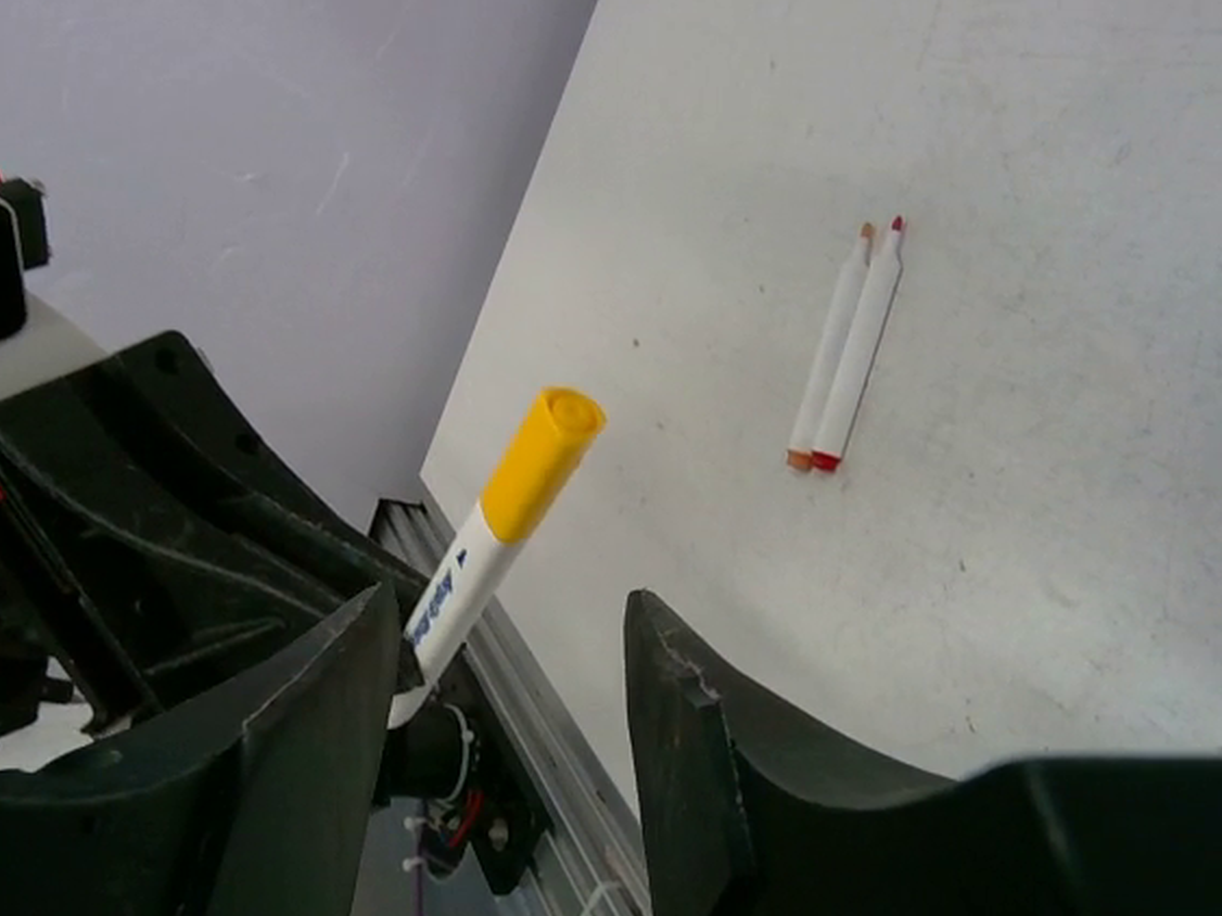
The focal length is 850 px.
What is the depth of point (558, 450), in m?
0.142
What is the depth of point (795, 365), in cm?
40.7
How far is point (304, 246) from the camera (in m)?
0.709
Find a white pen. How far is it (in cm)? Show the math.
Location: (856, 265)
Edge pixels: (796, 467), (866, 225)
Size in pixels = √((866 - 796)² + (467 - 225)²) = 252 px
True size ≈ 11.2 cm
Depth = focal length · true size / size in pixels = 850 · 11.2 / 252 = 37.8 cm
